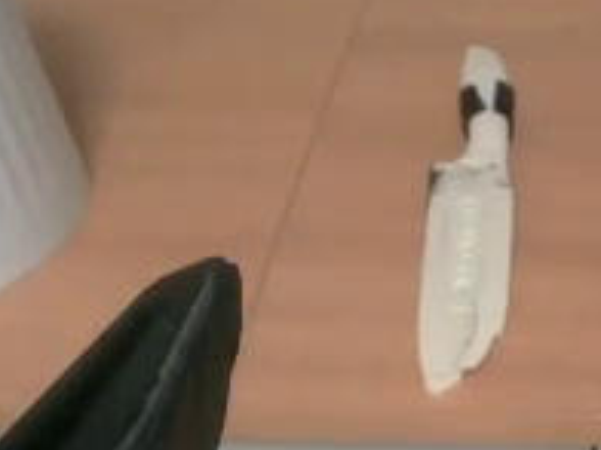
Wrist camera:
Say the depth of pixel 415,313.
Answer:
17.7 in
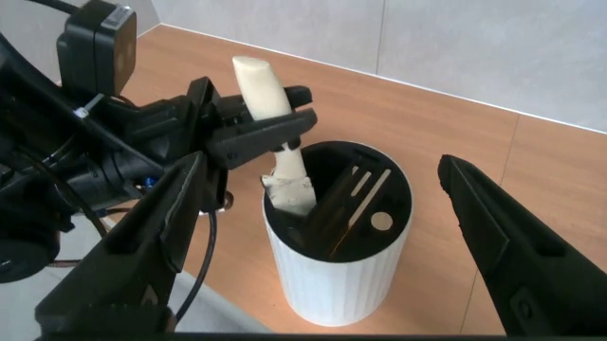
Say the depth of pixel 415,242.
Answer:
18.9 in
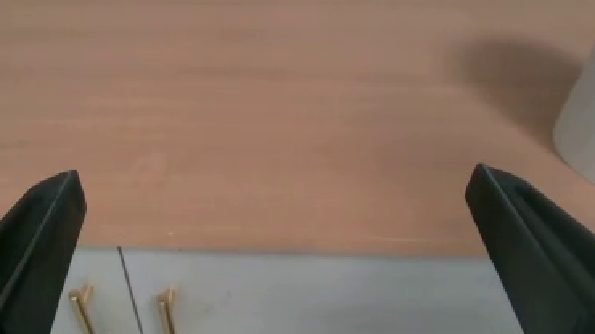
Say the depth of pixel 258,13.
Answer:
28.7 in
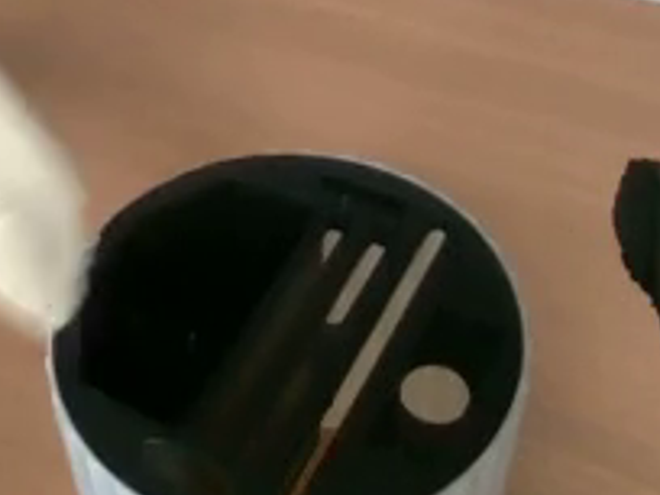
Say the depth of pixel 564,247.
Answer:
24.5 in
